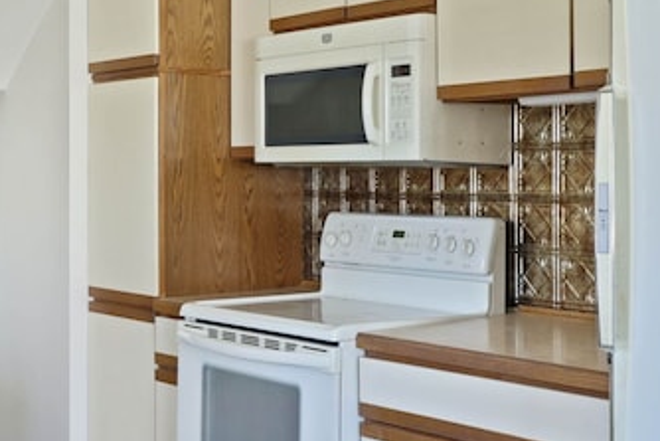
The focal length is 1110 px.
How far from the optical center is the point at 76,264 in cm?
379

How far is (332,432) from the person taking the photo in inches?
107

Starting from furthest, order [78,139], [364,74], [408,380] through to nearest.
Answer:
[78,139] > [364,74] > [408,380]

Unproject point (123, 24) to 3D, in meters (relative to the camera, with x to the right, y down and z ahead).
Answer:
(-0.68, -0.65, 3.62)

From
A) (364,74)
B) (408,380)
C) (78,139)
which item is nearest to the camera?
(408,380)

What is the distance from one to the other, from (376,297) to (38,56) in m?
1.59

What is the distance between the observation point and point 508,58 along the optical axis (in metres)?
2.82

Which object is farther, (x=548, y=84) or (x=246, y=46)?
(x=246, y=46)

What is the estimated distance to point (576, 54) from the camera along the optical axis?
2657mm

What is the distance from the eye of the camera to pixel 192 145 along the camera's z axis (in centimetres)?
356

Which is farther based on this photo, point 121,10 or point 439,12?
point 121,10

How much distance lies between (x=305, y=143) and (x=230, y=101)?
468 millimetres

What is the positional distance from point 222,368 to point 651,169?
157 cm

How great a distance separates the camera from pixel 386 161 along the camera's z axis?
3.07m

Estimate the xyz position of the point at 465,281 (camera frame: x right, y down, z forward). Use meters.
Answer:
(0.37, 0.17, 3.11)

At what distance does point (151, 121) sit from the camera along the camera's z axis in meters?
3.51

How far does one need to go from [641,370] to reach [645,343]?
5cm

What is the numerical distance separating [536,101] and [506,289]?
562 mm

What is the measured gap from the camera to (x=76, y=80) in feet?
12.4

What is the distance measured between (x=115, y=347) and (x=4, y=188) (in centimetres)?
93

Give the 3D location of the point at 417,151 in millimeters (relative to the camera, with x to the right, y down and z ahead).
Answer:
(234, -185, 2977)

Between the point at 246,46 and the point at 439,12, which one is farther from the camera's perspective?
the point at 246,46

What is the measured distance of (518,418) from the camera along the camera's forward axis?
7.82ft
